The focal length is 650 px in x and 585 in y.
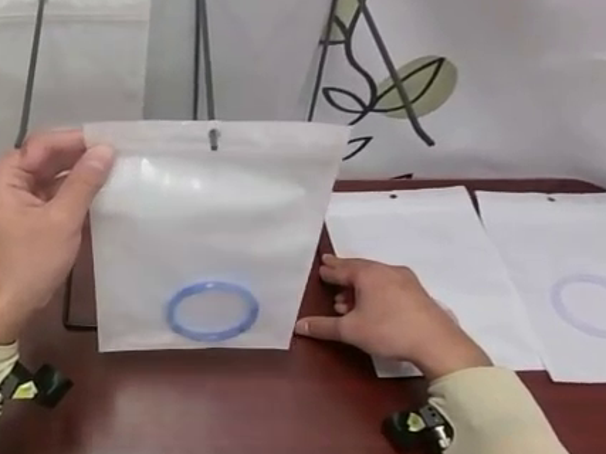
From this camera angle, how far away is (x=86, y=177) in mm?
392

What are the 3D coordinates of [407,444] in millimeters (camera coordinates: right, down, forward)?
(83, 200, 572)

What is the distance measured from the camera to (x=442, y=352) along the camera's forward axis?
543 millimetres

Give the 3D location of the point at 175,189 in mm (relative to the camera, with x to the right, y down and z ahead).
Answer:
(-83, -28, 428)

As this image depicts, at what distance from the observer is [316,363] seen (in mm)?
618

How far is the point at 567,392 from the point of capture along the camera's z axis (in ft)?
2.092

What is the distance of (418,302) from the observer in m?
0.567

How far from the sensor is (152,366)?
1.892ft

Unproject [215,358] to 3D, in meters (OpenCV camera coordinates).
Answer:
(-0.079, 0.134, 0.599)

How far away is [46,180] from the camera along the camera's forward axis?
39.9 centimetres

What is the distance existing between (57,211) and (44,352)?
0.247 meters

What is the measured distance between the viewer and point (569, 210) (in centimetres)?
78.3

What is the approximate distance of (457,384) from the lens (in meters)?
0.513

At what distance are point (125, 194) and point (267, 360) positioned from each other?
26.4cm
